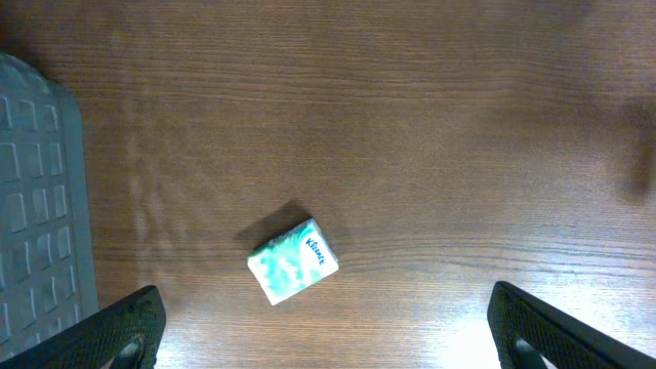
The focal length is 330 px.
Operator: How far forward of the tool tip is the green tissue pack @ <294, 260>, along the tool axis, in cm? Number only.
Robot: 17.8
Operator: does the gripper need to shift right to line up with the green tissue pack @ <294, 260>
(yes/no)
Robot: No
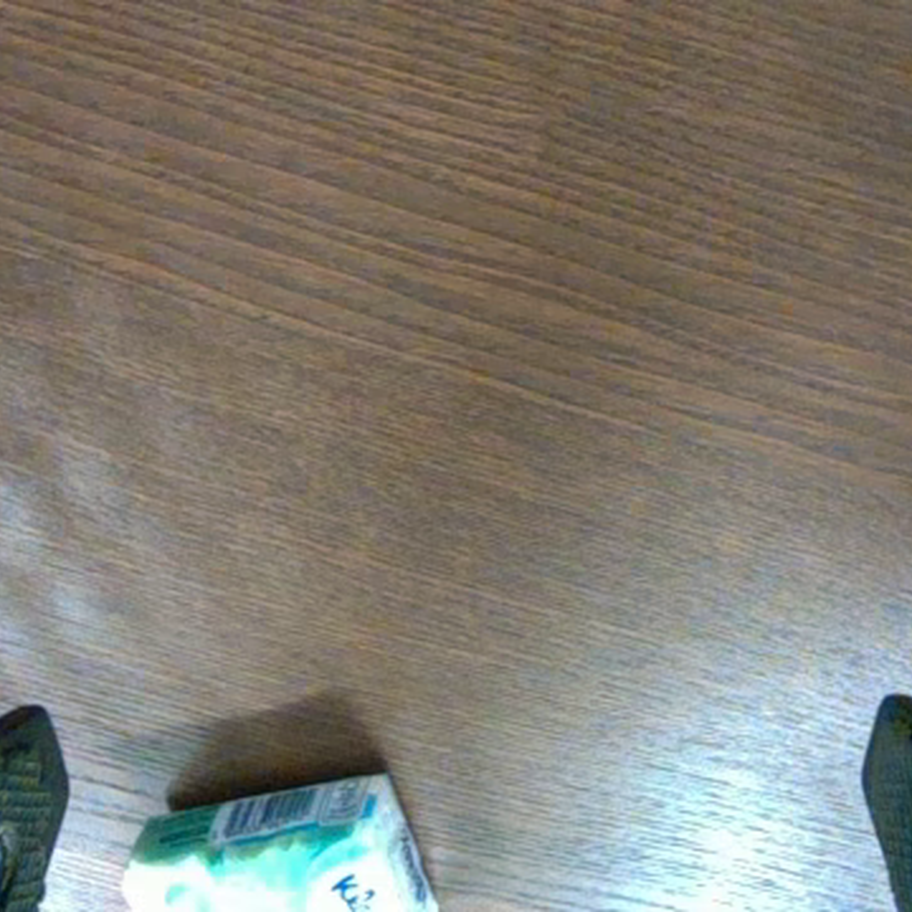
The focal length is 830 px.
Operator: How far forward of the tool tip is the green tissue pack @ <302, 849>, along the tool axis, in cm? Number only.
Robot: 7.4
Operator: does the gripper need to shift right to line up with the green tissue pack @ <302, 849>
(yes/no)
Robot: No
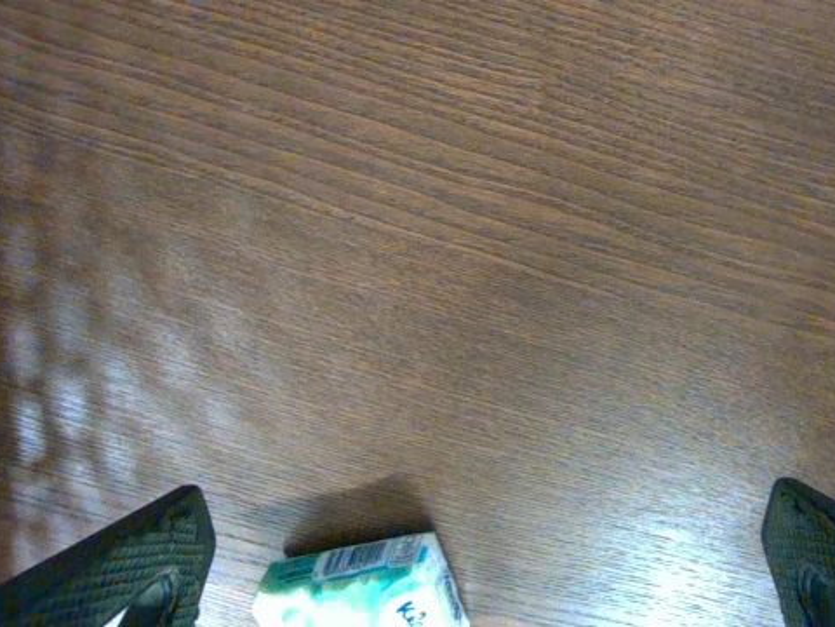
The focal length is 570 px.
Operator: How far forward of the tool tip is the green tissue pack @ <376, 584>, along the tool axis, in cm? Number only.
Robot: 7.4
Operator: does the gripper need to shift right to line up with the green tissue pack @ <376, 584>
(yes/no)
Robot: No
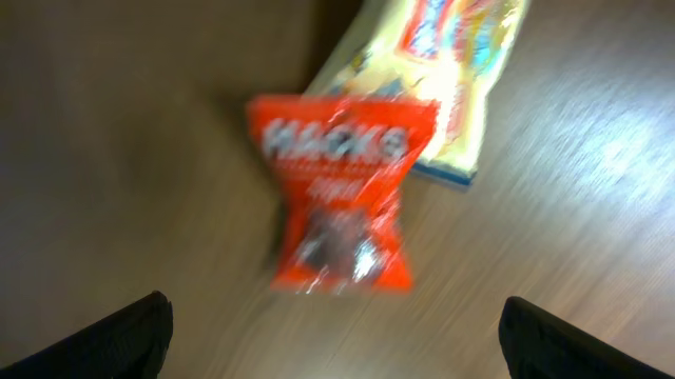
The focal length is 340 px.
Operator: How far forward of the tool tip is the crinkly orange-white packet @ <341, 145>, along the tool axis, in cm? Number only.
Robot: 13.6
